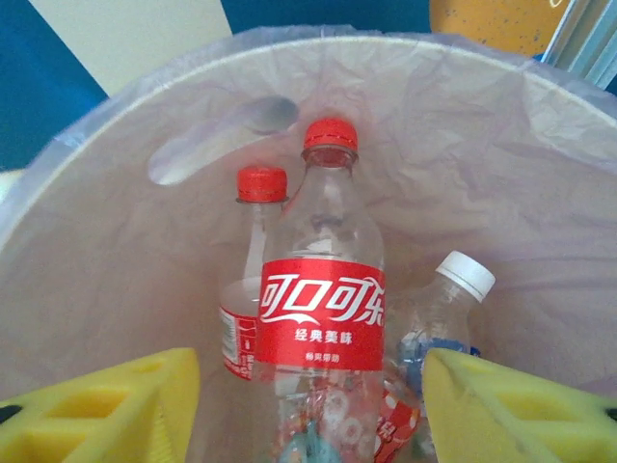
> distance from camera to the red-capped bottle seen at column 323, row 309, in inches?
Roughly 6.4 inches
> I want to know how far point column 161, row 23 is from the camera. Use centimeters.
Roughly 27.1 centimeters
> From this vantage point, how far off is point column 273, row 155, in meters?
Roughly 0.232 meters
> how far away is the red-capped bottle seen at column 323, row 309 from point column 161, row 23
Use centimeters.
Roughly 24.0 centimeters
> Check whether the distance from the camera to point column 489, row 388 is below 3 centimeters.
Nope
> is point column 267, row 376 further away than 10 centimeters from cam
Yep
